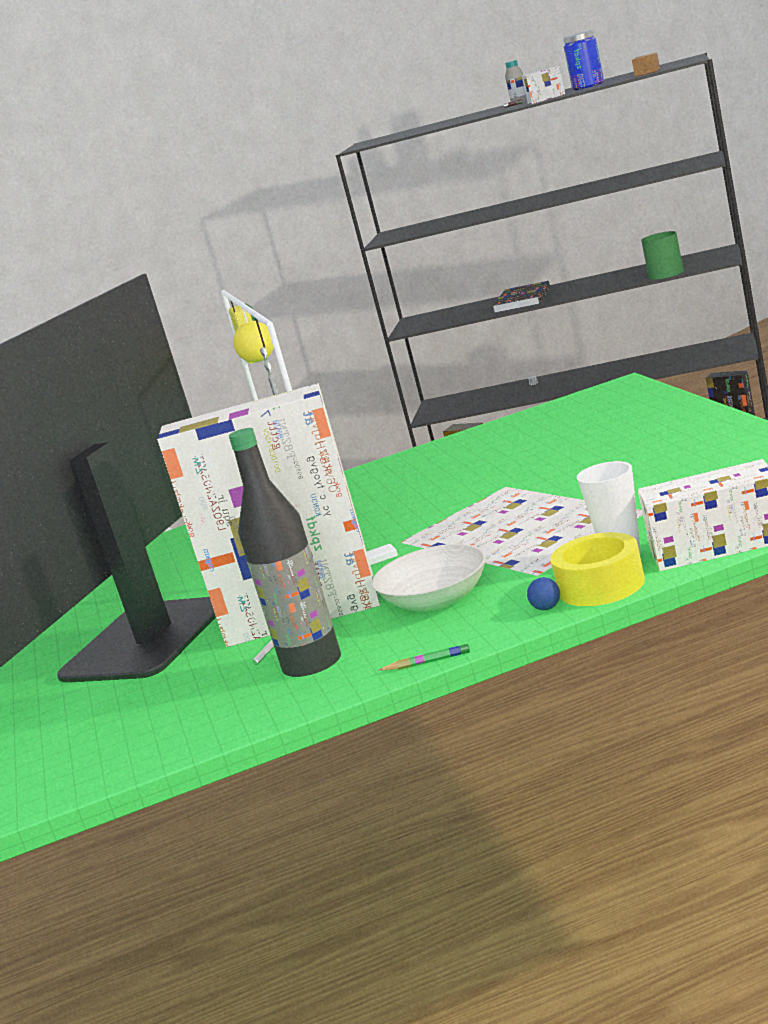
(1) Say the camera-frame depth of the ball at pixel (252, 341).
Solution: 6.5 ft
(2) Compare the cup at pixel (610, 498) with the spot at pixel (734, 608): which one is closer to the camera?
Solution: the cup at pixel (610, 498)
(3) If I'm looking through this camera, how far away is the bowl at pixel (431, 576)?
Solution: 5.8 ft
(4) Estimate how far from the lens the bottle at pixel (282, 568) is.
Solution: 5.1 ft
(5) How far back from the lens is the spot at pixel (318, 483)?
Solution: 5.6 ft
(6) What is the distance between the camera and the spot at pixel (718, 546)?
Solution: 5.3 ft
